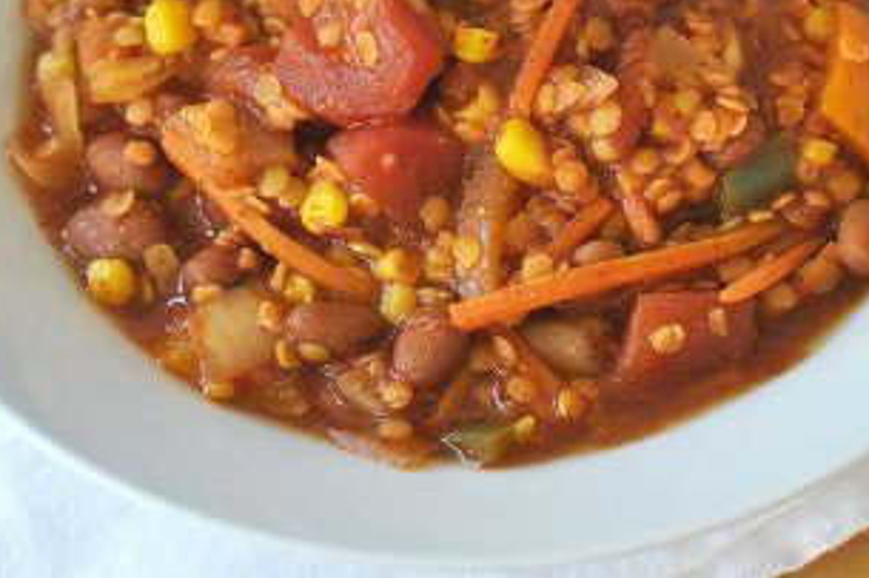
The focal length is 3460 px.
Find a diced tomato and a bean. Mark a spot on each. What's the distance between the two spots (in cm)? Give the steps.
Diced tomato: pixel (363, 49), depth ≈ 58.4 cm
Bean: pixel (115, 232), depth ≈ 59.1 cm
Gap across the image ≈ 5.3 cm
Depth gap = 59.1 - 58.4 = 0.7 cm
Total distance = sqrt(gap across the image^2 + depth gap^2) = sqrt(5.3^2 + 0.7^2) = 5.3 cm
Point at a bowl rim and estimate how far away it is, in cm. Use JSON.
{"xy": [505, 476], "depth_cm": 55.6}
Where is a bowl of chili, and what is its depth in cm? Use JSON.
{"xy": [468, 95], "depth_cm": 59.1}
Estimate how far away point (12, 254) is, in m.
0.590
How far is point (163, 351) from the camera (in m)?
0.581
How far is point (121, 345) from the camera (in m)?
0.581
